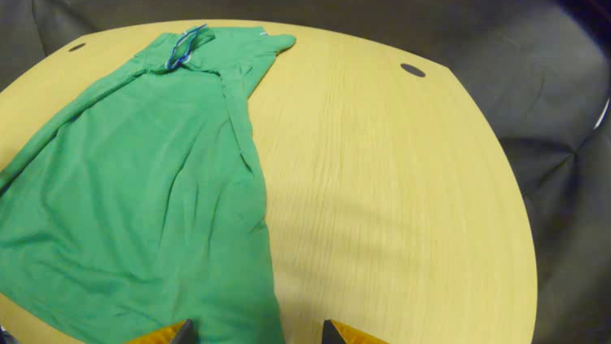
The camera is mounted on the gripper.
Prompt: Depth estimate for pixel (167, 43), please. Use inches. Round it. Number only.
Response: 16

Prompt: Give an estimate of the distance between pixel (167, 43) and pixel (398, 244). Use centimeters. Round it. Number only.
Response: 52

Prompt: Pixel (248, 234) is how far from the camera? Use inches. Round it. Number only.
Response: 7

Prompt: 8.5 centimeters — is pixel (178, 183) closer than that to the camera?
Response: no

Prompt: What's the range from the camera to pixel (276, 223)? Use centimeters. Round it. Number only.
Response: 19

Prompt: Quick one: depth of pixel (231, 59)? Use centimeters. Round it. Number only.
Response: 35

